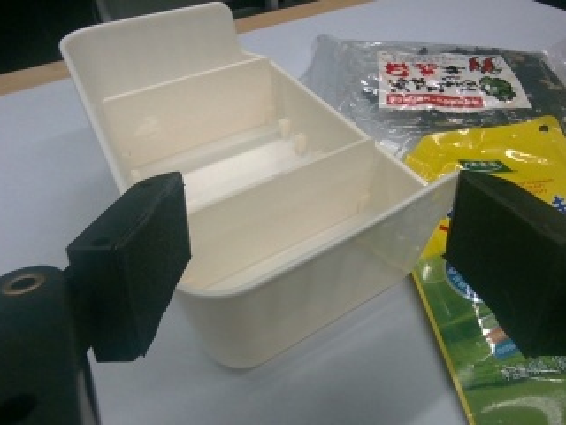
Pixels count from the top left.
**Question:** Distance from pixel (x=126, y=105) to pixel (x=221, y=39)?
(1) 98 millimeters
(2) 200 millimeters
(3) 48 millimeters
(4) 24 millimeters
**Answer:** 1

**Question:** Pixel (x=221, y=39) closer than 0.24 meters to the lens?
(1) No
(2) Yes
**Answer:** 1

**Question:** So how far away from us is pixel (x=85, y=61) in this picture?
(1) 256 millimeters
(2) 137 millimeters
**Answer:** 1

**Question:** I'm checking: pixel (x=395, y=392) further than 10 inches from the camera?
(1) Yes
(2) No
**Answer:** 2

